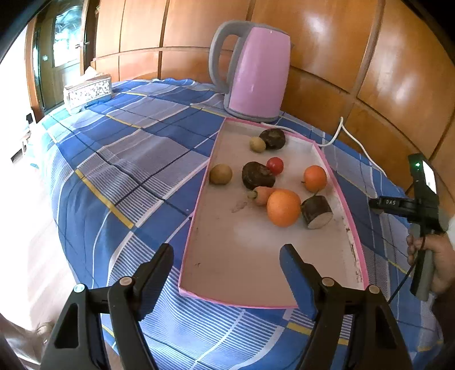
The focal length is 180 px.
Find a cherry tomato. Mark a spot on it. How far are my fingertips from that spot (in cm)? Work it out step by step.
Where the fingertips would meet: at (225, 243), depth ~ 13.1 cm
Cherry tomato: at (275, 166), depth ~ 24.2 cm
Forward = object depth - fingertip depth = 24.2 - 13.1 = 11.1 cm
Right of the fingertips ~ 7.1 cm
Down from the fingertips ~ -8.1 cm
Total distance = sqrt(forward**2 + right**2 + down**2) = sqrt(11.1**2 + 7.1**2 + (-8.1)**2) = 15.5 cm
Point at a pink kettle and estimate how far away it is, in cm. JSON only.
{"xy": [256, 72], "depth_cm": 30.3}
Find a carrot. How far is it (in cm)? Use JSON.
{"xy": [262, 195], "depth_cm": 19.3}
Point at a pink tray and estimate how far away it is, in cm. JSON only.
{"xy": [196, 216], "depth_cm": 16.1}
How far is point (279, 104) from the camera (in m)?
0.374
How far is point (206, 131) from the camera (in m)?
0.318
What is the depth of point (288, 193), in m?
0.174
